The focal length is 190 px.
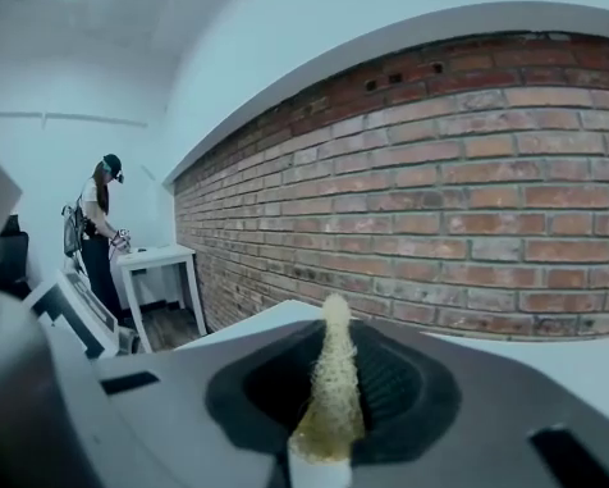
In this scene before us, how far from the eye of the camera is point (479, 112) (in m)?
0.263

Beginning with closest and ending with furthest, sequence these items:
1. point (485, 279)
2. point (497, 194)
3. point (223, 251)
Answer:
1. point (497, 194)
2. point (485, 279)
3. point (223, 251)

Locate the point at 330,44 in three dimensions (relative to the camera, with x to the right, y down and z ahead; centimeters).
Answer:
(4.4, -50.8, 34.6)

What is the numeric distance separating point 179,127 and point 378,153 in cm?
160.2

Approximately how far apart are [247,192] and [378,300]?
2.365ft

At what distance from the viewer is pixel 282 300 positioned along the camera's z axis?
0.801 metres

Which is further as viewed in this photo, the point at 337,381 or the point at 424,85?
the point at 424,85

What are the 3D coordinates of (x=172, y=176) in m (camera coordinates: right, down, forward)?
(-1.229, -0.582, 1.584)

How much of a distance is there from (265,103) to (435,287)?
815 millimetres

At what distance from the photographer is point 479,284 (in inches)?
12.85

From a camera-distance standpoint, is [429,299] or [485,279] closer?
[485,279]

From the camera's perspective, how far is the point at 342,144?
0.519 meters

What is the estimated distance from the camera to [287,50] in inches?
17.59

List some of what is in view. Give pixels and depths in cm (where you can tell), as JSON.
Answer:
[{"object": "sponge", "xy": [332, 384], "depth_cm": 9.2}, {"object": "person", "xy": [101, 228]}]

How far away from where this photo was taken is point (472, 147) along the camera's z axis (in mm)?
293

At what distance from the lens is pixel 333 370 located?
0.319ft

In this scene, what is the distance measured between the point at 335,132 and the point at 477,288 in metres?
0.577

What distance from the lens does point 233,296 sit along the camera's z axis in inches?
43.96
